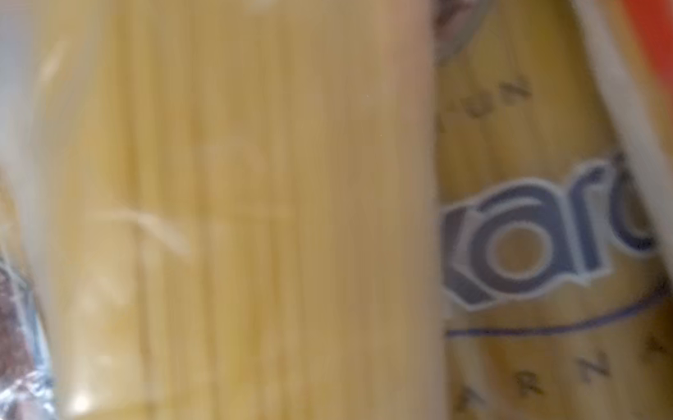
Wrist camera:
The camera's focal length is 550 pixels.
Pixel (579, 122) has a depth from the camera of 91 millimeters.
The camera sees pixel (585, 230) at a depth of 91 millimeters.
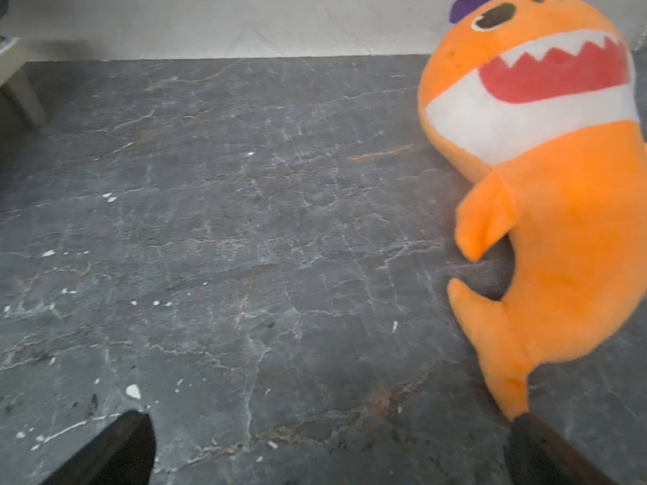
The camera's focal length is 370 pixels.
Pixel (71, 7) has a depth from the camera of 412 millimeters.
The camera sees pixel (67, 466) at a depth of 76 millimeters.
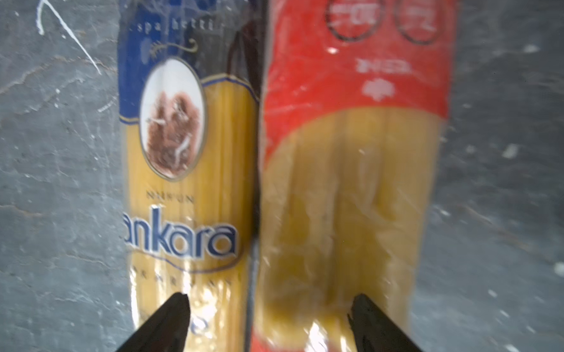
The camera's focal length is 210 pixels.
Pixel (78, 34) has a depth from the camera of 141 millimeters.
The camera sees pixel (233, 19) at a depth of 105 millimeters.
